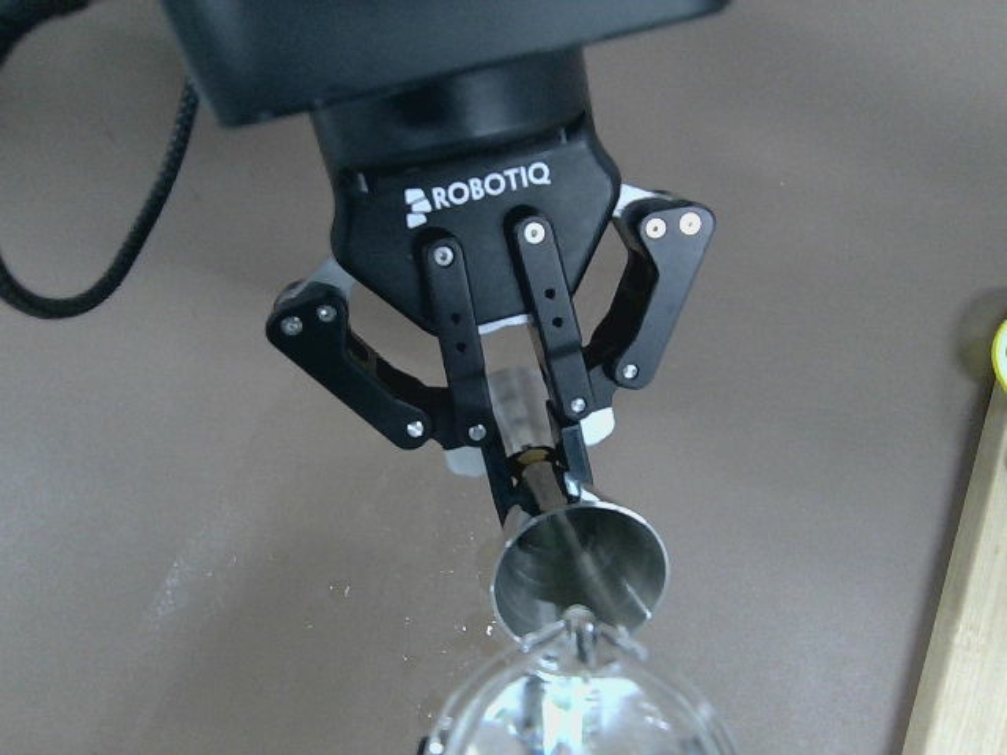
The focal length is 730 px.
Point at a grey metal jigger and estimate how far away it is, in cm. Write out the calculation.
Position in the image: (589, 551)
Edges: (505, 539), (660, 597)
Apparent size = √((660 - 505)² + (597 - 539)²) = 165 px
True size ≈ 4.6 cm
Distance = focal length · true size / apparent size = 730 · 4.6 / 165 = 20.4 cm
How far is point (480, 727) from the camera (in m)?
0.148
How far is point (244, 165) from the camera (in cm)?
37.5
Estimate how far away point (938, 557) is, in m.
0.401
